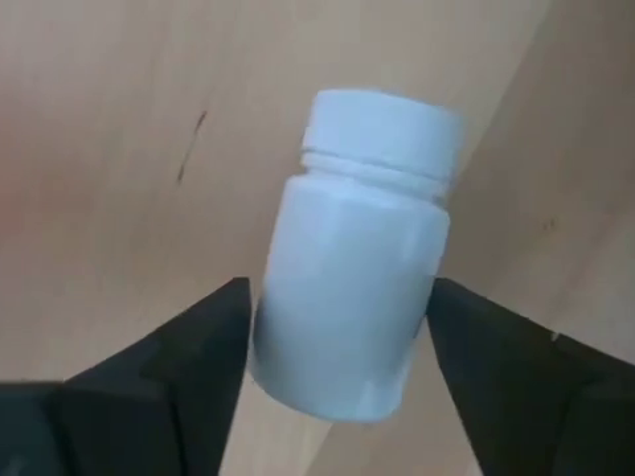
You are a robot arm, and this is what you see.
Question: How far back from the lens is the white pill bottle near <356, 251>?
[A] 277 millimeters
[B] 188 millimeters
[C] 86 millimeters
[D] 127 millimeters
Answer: C

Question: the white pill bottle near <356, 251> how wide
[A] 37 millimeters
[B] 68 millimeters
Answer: A

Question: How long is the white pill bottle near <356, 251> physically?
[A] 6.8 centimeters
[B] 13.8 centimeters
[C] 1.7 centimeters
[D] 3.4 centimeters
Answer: A

